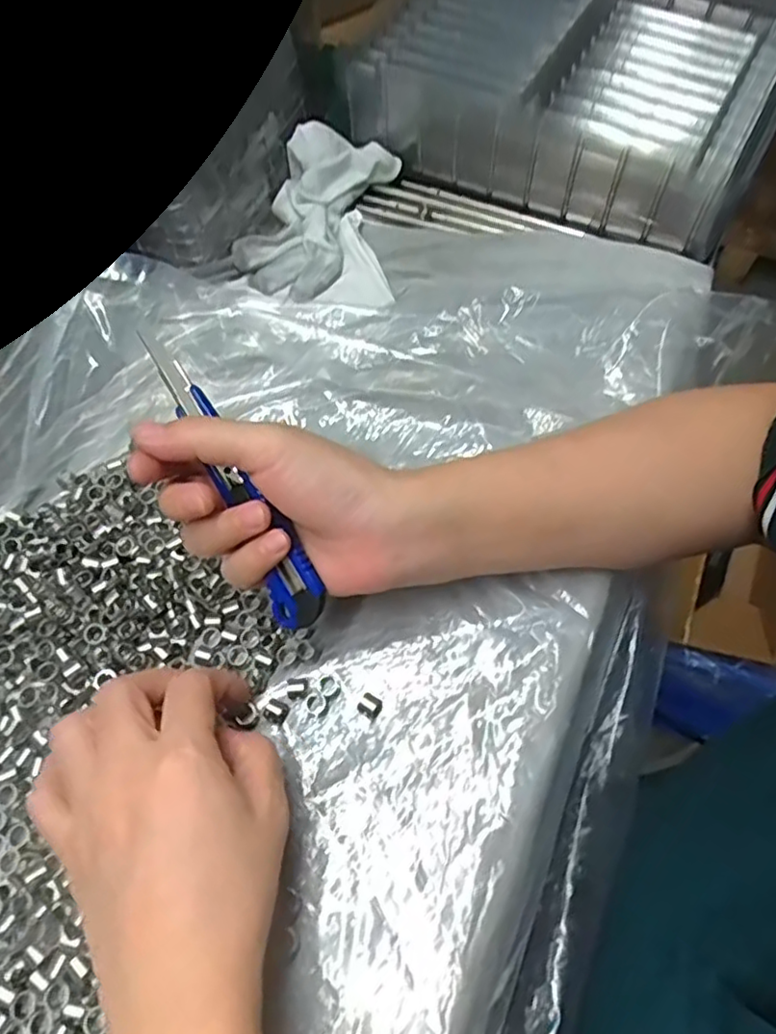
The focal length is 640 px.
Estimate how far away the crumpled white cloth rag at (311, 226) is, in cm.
43.7
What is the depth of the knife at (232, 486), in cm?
27.7
